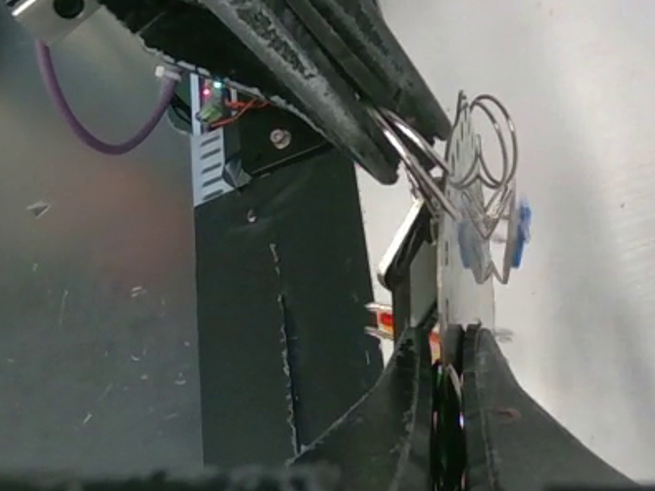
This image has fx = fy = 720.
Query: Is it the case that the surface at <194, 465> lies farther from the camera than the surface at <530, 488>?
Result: Yep.
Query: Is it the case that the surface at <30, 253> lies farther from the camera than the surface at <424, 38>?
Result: Yep.
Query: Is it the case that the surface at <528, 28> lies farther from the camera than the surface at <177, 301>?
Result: Nope.
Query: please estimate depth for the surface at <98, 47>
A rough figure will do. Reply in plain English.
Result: 64 cm from the camera.
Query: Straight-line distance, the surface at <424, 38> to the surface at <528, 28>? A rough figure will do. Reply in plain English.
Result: About 7 cm apart.
